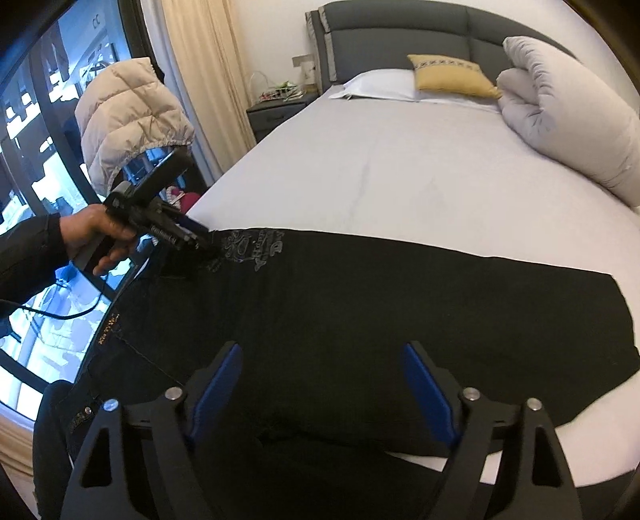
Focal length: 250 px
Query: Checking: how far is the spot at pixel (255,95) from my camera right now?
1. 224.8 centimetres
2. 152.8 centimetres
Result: 2. 152.8 centimetres
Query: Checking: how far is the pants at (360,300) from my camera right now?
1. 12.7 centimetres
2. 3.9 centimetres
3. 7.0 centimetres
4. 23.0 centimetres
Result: 4. 23.0 centimetres
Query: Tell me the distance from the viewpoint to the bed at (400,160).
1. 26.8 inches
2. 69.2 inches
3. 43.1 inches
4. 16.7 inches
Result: 4. 16.7 inches
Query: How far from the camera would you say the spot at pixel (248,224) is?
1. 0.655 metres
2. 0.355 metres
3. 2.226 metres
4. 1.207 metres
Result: 2. 0.355 metres
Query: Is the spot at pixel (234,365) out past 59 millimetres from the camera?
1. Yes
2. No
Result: 1. Yes
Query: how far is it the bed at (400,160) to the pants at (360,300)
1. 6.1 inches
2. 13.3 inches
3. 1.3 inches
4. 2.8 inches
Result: 2. 13.3 inches
